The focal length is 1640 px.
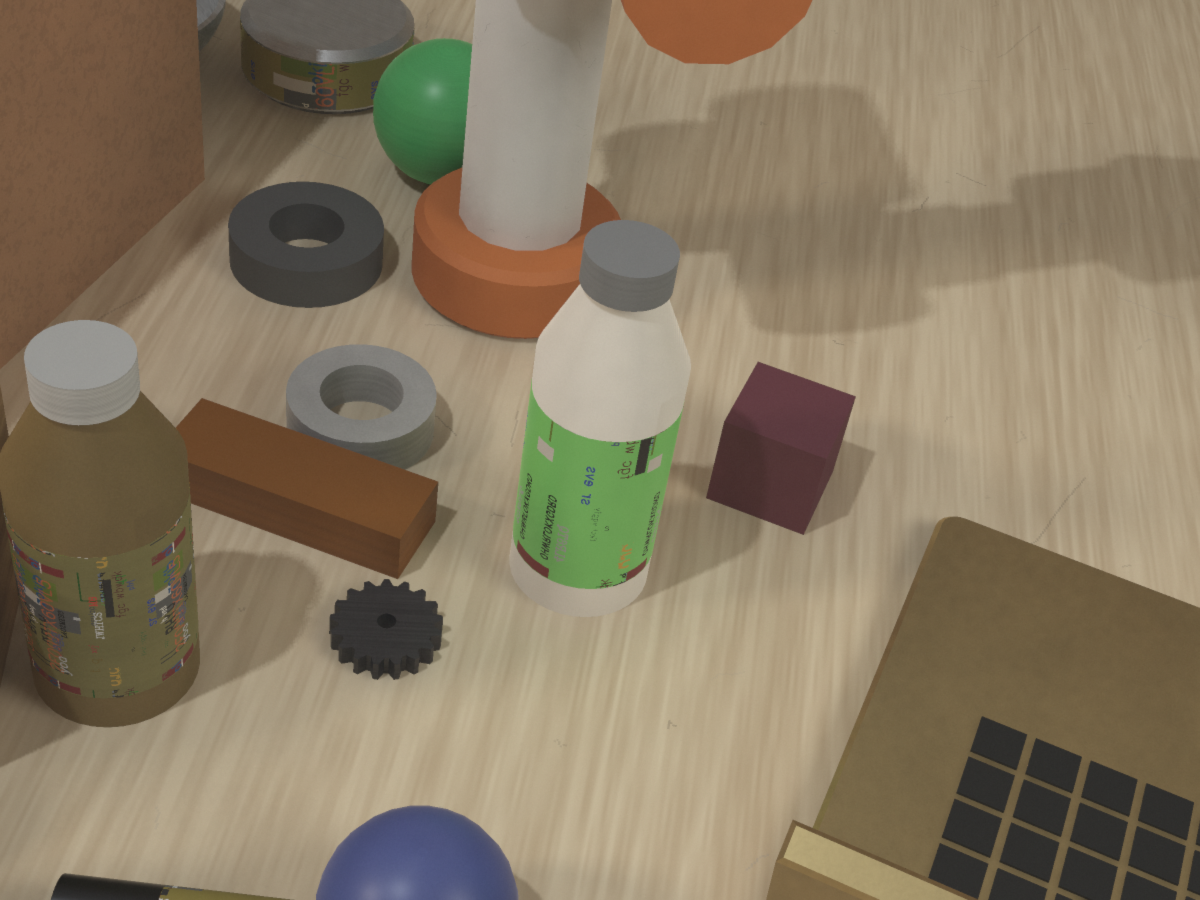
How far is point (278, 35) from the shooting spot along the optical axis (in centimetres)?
78.2

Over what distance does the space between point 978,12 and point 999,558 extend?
47.1cm

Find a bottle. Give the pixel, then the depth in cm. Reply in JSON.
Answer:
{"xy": [100, 532], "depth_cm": 46.4}

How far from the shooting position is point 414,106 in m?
0.721

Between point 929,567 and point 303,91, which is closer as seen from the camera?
point 929,567

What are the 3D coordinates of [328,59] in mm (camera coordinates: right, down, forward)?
(-129, -186, 777)

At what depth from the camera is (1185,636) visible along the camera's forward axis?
0.596 m

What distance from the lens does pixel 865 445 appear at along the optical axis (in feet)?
2.198

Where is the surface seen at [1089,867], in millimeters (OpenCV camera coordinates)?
(154, 132, 515)

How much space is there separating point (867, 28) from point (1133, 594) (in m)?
0.444

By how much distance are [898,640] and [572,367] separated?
0.160 m

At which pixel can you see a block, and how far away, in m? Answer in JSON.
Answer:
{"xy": [779, 447], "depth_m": 0.605}

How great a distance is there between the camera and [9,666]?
53.6 cm

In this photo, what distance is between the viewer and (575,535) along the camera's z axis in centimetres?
55.5

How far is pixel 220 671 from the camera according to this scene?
54.5 cm

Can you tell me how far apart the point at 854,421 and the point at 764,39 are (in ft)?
0.611

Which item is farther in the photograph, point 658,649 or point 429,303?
point 429,303

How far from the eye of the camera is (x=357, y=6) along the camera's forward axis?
2.662 ft

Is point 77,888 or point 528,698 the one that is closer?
point 77,888
